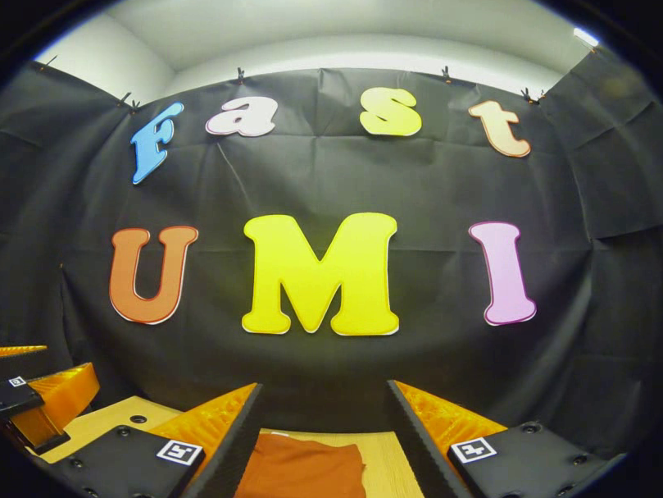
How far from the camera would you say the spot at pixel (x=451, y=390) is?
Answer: 0.520 m.
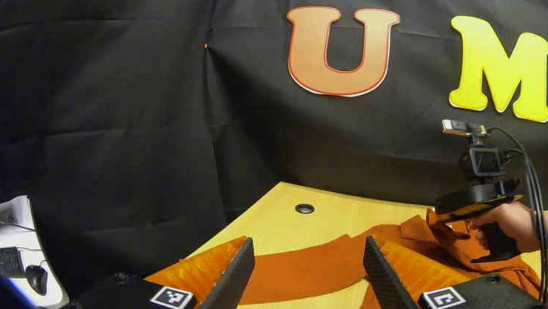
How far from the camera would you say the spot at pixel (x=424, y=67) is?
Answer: 0.459 m.
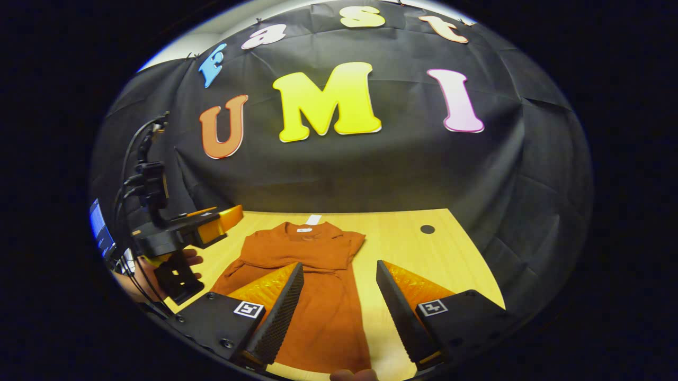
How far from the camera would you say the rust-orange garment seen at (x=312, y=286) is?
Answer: 0.365 m.
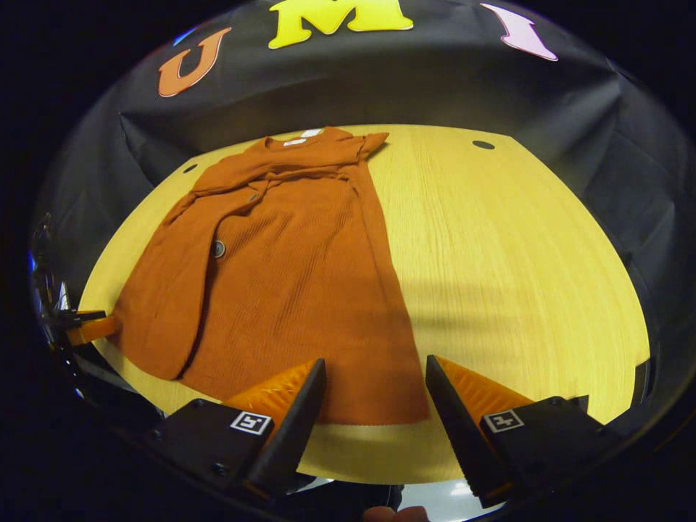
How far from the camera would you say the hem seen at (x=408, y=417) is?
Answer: 0.126 m.
